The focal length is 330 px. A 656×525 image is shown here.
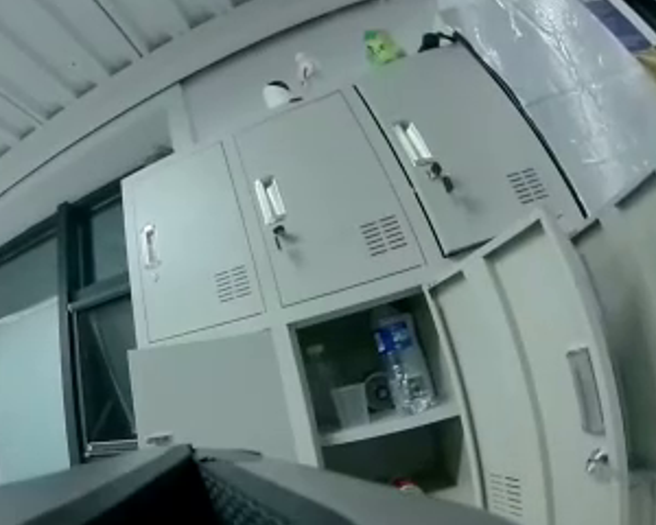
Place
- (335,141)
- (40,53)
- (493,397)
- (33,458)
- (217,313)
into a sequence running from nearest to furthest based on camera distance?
(493,397) → (217,313) → (335,141) → (40,53) → (33,458)

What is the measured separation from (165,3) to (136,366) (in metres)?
1.59

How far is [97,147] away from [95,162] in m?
0.13

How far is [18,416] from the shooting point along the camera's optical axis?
4.188 feet

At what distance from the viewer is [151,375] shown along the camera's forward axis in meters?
0.45

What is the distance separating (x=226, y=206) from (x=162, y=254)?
0.574 feet

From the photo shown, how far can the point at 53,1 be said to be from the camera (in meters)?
0.86

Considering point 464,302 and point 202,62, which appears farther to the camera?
point 202,62

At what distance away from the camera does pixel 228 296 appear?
60.8cm

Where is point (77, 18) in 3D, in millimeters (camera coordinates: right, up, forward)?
(-981, 1144, 996)

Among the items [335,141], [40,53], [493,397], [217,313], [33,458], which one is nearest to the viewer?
[493,397]

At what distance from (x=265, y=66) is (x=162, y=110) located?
532mm

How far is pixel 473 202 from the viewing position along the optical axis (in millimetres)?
608

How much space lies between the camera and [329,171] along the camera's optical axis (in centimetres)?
66.4

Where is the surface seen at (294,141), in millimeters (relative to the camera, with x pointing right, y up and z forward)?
(-61, 256, 694)

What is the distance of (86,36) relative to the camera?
3.578ft

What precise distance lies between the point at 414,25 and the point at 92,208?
6.707 feet

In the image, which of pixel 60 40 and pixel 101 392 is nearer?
pixel 60 40

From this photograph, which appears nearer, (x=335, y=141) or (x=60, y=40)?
(x=335, y=141)

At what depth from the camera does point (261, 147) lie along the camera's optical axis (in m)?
0.70

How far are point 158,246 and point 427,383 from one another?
61.8 cm

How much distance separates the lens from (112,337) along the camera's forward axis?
1450 mm

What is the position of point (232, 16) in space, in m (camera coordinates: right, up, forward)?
(-0.356, 1.188, 1.361)
